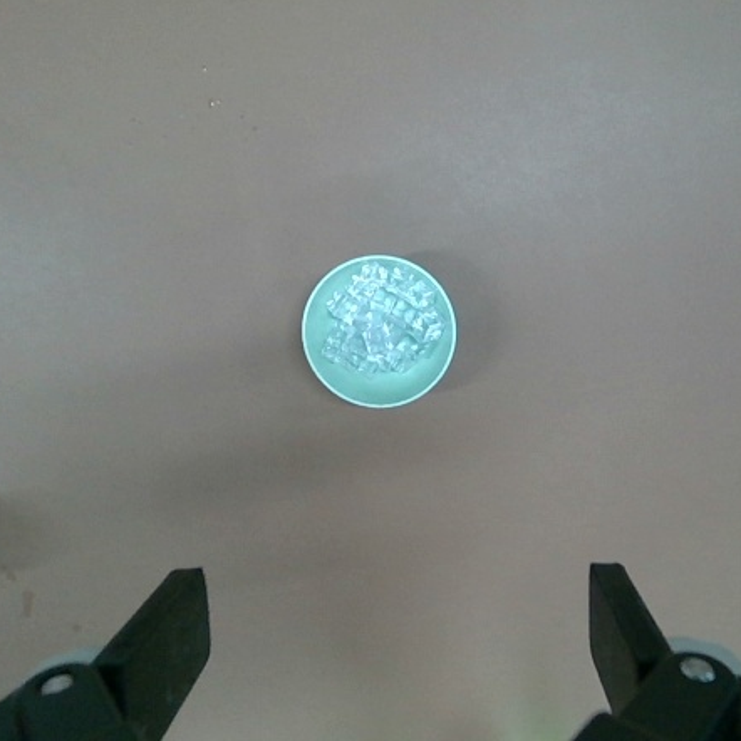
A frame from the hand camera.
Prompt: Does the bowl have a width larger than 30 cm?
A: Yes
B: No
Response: B

